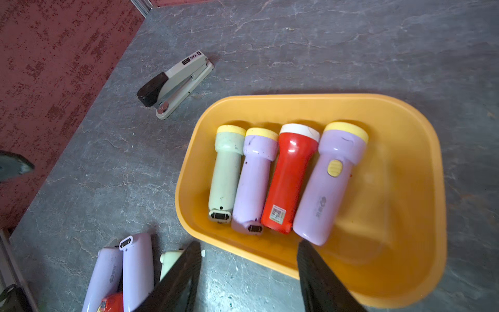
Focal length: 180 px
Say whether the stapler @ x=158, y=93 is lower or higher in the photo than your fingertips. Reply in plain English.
The stapler @ x=158, y=93 is higher in the photo.
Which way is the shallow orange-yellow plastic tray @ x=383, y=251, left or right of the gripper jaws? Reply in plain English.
To reach the shallow orange-yellow plastic tray @ x=383, y=251, the hand has to go right.
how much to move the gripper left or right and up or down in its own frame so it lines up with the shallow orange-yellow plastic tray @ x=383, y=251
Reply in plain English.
To line the gripper up with the shallow orange-yellow plastic tray @ x=383, y=251 in its own frame, it should move 13.5 centimetres to the right and 7.1 centimetres down.
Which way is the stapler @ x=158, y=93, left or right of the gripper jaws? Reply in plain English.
To reach the stapler @ x=158, y=93, the hand has to go left.
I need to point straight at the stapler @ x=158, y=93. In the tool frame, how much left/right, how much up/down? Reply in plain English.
The in-plane displacement from the gripper axis to the stapler @ x=158, y=93 amounts to 16.7 centimetres to the left and 3.4 centimetres up.
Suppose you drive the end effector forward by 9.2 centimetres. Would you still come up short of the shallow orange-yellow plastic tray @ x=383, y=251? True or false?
False.
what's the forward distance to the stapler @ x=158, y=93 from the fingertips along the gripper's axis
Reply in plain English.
The forward distance from the fingertips along the gripper's pointing direction to the stapler @ x=158, y=93 is 27.6 centimetres.
